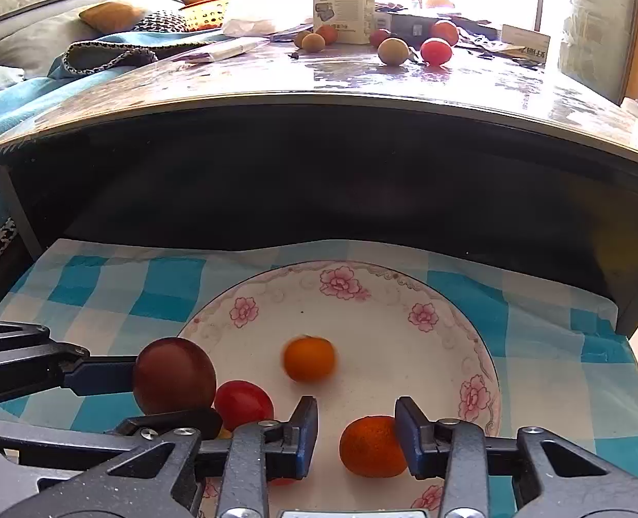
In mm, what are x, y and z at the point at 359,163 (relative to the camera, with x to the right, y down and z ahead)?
(24, -59, 230)

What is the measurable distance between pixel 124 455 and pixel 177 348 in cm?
9.4

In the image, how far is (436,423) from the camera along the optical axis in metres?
0.095

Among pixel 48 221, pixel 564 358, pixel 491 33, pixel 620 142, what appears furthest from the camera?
pixel 491 33

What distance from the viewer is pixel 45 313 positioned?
28.5 centimetres

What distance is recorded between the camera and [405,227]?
0.838 ft

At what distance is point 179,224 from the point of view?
0.989 ft

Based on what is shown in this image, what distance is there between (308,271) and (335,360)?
0.216 feet

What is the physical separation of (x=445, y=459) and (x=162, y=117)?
24.7 centimetres

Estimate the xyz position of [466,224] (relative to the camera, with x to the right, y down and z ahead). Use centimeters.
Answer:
(9.7, -2.5, 24.1)

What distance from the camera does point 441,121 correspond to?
190mm

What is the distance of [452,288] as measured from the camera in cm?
23.6

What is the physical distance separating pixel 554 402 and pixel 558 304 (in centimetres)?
7.6

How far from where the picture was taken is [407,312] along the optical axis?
0.229 meters

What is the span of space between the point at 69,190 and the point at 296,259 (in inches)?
9.30

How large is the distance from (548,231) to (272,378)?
203 millimetres

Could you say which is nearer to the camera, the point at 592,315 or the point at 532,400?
the point at 532,400

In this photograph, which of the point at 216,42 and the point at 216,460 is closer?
the point at 216,460

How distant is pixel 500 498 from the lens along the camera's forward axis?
147 mm

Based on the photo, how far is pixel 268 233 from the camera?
28.7 cm

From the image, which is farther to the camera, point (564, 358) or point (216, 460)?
point (564, 358)

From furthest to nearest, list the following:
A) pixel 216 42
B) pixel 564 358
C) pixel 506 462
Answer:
pixel 216 42, pixel 564 358, pixel 506 462

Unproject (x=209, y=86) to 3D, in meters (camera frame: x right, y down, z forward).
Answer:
(-0.077, -0.122, 0.241)
